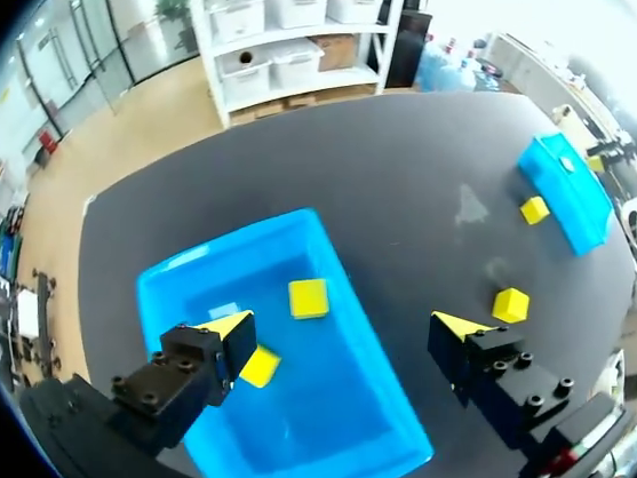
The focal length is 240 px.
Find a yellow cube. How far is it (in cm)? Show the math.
Pixel: (309, 296)
Edge pixels: (306, 280), (310, 317)
Span in pixels = sqrt((310 - 306)**2 + (317 - 280)**2) = 37 px
Actual span ~ 3.3 cm
Depth = focal length * actual span / span in pixels = 240 * 3.3 / 37 = 21.4 cm
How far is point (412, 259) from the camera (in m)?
0.255
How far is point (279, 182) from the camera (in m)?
0.287
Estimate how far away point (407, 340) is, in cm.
21.5
